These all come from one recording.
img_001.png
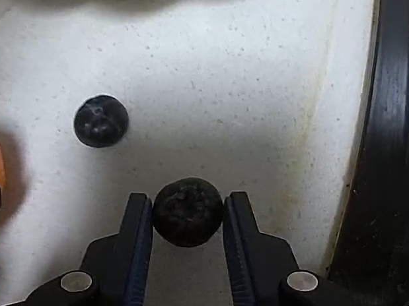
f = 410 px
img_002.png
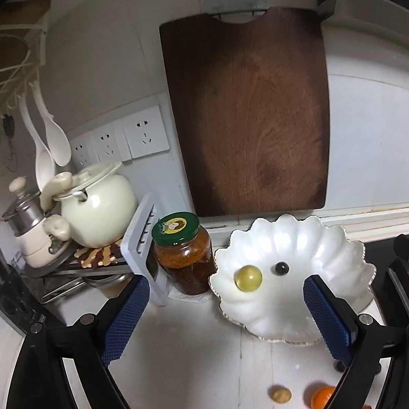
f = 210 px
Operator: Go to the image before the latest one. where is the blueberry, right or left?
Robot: left
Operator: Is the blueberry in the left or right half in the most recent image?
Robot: right
